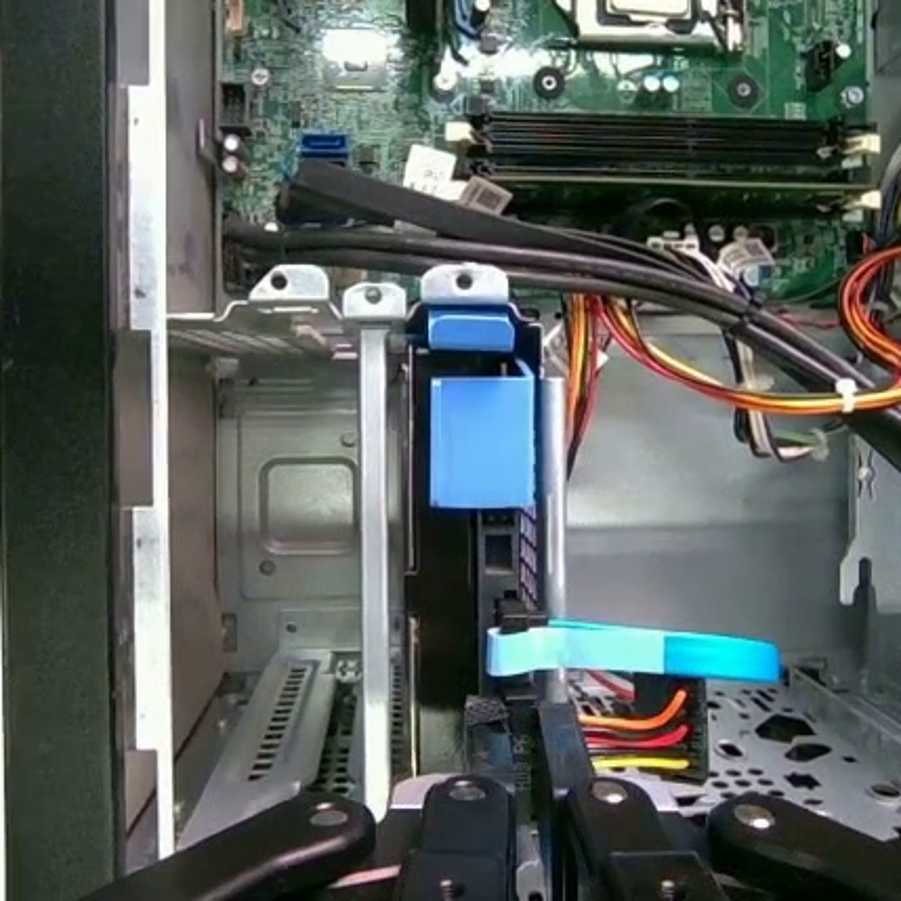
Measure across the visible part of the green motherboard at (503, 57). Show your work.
Actual size ≈ 24.6 cm
Opposite edges: (221, 57), (866, 57)
Size in the image = 866 − 221 = 645 px
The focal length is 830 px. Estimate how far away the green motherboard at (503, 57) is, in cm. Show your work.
Depth = focal length × actual size / size in the image = 830 × 24.6 / 645 = 31.7 cm
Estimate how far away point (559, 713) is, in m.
0.14
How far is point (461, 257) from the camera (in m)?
0.24
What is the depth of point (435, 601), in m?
0.17
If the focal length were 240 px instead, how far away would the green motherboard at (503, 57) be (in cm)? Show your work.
Depth = focal length × actual size / size in the image = 240 × 24.6 / 645 = 9.2 cm
